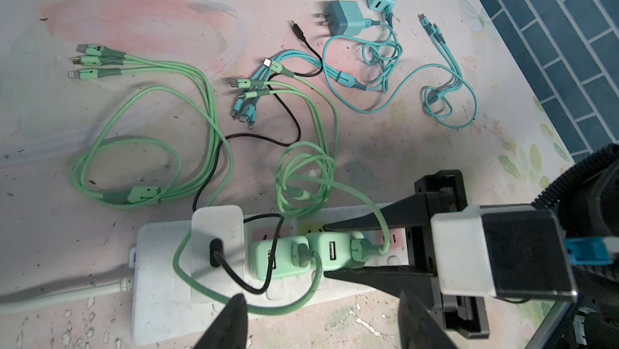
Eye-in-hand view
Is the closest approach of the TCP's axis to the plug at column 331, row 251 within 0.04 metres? No
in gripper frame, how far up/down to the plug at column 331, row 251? 0.062 metres down
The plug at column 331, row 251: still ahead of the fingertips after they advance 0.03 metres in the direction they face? Yes
